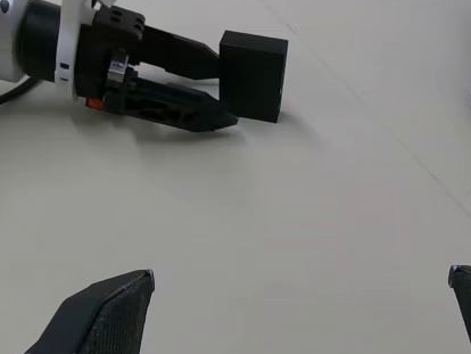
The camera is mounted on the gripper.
I'm curious how wide the box seen at (x=255, y=74) is. Measure in centimetres.
4.3 cm.

How far is the box seen at (x=255, y=74) from me, looking through this camera in centimetres?
29.7 cm.

